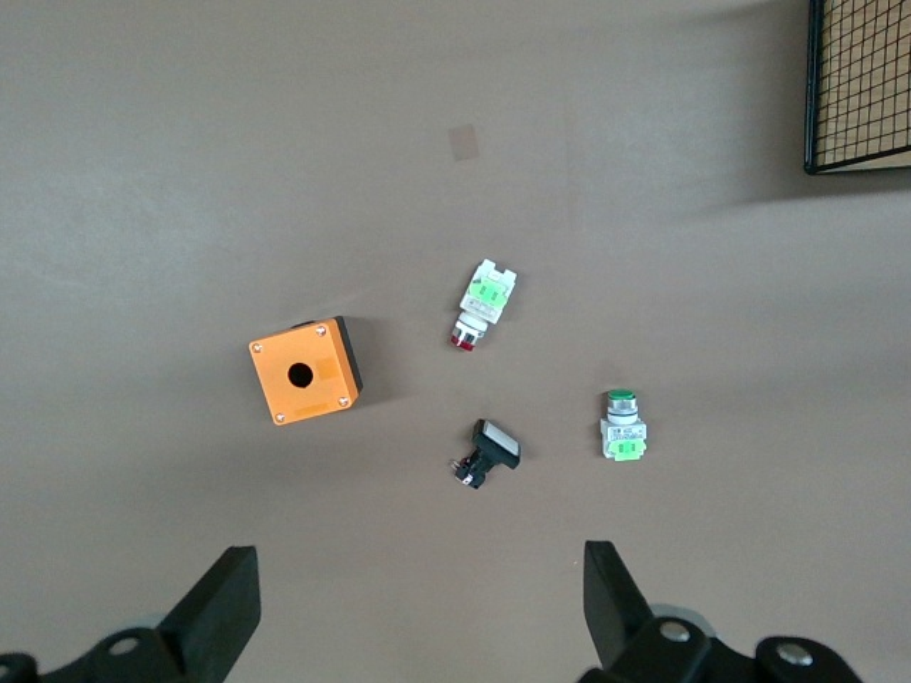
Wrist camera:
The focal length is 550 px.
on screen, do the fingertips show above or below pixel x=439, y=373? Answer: below
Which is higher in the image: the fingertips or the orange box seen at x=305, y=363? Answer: the orange box seen at x=305, y=363
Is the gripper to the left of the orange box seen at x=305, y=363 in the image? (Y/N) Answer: N
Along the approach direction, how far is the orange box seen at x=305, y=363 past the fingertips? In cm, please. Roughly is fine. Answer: 31
